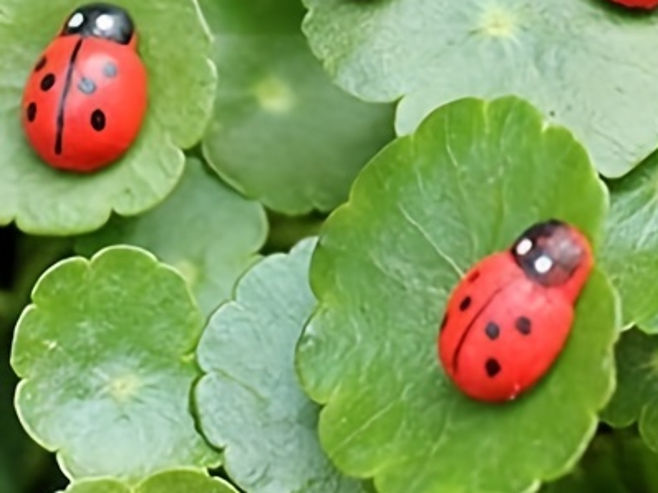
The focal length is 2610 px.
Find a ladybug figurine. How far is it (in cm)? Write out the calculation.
Position in the image: (514, 312)
Edge pixels: (461, 389), (572, 226)
Size in pixels = sqrt((572 - 461)^2 + (389 - 226)^2) = 197 px
Real size ≈ 1.2 cm
Distance = focal length * real size / size in pixels = 2610 * 1.2 / 197 = 15.9 cm
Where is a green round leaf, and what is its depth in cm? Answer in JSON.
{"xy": [509, 15], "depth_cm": 17.2}
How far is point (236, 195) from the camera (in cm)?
18.4
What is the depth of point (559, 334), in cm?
15.5
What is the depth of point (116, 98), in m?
0.173
